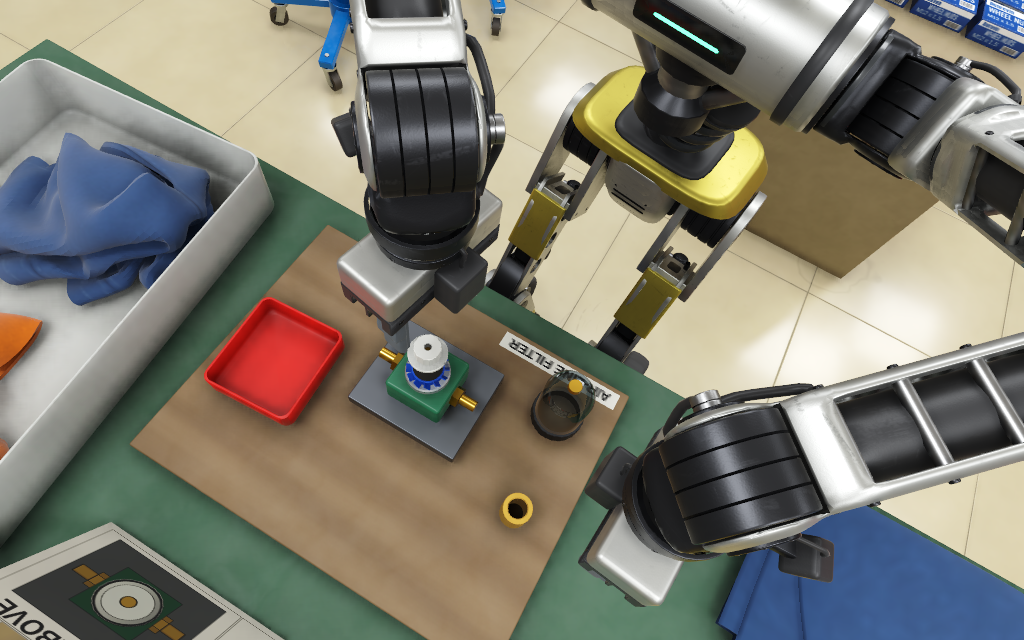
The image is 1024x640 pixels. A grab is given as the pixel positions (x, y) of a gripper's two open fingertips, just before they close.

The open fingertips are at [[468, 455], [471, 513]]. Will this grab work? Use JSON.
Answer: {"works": false, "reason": "misses"}

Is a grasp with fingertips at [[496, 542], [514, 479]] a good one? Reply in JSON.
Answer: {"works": true}

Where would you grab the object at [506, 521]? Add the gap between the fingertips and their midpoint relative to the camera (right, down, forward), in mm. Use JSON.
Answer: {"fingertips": [[505, 484], [507, 543]], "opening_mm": 58, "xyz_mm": [-5, 196, 600]}

